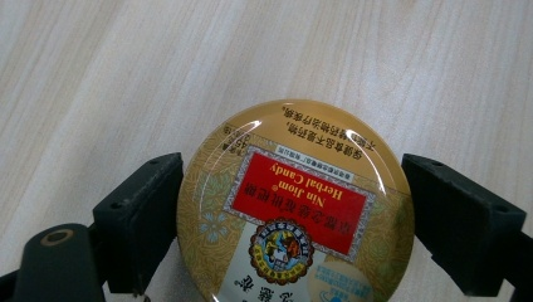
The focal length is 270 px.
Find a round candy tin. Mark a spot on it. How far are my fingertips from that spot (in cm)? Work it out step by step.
Where the fingertips would meet: at (289, 169), depth ~ 11.4 cm
Round candy tin: at (297, 217), depth ~ 8.0 cm
Forward = object depth - fingertip depth = 8.0 - 11.4 = -3.4 cm
Right of the fingertips ~ -0.1 cm
Down from the fingertips ~ 1.2 cm
Distance = sqrt(forward**2 + right**2 + down**2) = sqrt((-3.4)**2 + (-0.1)**2 + 1.2**2) = 3.6 cm
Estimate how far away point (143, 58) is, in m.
0.113
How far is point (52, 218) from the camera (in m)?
0.101
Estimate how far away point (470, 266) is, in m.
0.066
